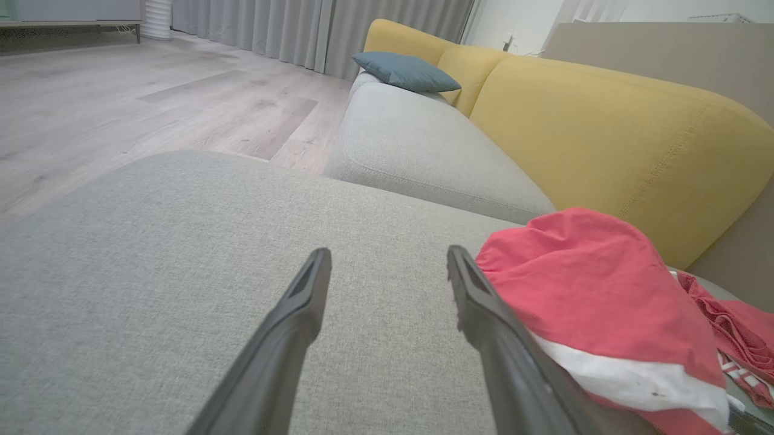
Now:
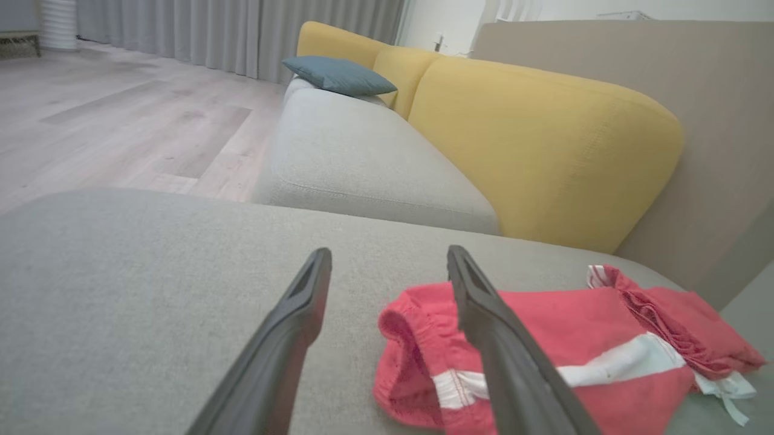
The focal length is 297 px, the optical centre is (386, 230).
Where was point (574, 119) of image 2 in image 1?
[656, 123]
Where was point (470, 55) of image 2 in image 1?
[542, 55]
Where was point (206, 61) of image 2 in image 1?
[279, 54]
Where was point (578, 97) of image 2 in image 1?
[662, 100]
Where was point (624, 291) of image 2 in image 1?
[698, 298]
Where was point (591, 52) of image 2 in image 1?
[678, 56]
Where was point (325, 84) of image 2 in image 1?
[391, 79]
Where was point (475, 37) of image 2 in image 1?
[548, 37]
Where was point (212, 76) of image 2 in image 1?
[284, 69]
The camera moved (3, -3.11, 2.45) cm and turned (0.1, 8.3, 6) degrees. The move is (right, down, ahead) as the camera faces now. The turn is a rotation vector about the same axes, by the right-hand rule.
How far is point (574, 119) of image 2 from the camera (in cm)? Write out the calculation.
Same point in image 1: (656, 123)
Lens distortion: too large to triangulate
Depth by eye ≈ 62.2 cm
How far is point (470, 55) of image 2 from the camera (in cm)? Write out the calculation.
Same point in image 1: (542, 55)
Lens distortion: small
Without the rotation = (542, 55) rotated by (-0.1, -8.3, -6) degrees = (473, 53)
Disparity in x = 473 - 470 = 3 px, too small to triangulate
Depth by eye ≈ 168.4 cm
